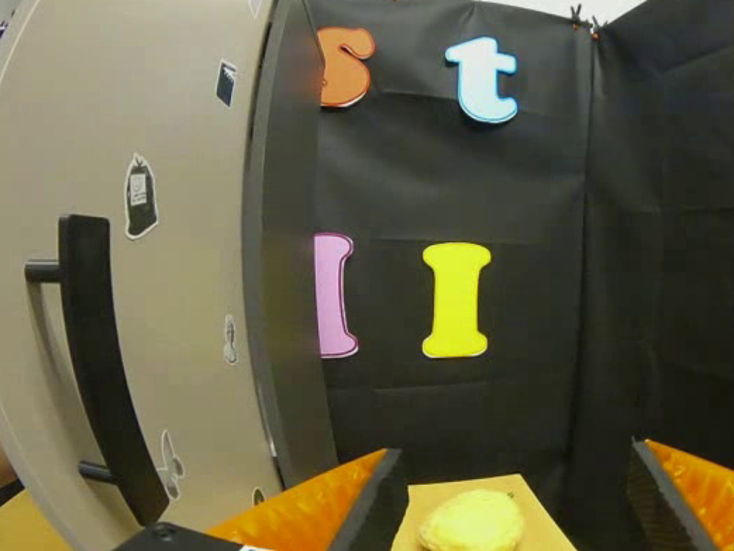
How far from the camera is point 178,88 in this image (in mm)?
262

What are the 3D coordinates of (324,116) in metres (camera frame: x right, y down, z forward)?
(-0.109, -0.383, 0.933)

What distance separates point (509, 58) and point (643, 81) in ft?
1.12

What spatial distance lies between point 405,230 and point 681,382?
654 millimetres

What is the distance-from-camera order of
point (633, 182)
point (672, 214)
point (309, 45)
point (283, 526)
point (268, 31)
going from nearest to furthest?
point (283, 526)
point (268, 31)
point (309, 45)
point (672, 214)
point (633, 182)

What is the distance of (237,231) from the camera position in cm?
40.4

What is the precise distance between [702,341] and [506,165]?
1.994 feet

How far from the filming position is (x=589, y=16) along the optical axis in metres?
0.99

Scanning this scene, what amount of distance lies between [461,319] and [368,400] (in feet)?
0.99

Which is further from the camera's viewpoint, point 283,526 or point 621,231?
point 621,231

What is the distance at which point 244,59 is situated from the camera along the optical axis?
0.37 m

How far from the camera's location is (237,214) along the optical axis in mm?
404

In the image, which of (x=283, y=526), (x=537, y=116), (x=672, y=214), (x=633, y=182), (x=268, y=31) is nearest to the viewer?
(x=283, y=526)

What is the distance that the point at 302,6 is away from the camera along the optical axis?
18.06 inches

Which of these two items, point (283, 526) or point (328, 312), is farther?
point (328, 312)

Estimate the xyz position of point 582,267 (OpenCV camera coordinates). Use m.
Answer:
(0.511, -0.019, 0.994)

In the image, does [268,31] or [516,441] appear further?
[516,441]

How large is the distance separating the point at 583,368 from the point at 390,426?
487 millimetres

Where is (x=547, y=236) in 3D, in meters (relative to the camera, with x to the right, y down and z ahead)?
(0.412, -0.102, 0.979)

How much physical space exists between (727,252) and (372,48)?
2.874 feet

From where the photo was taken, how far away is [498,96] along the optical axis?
0.94 metres

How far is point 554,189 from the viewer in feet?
3.18

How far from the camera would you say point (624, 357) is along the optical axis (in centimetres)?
81.6
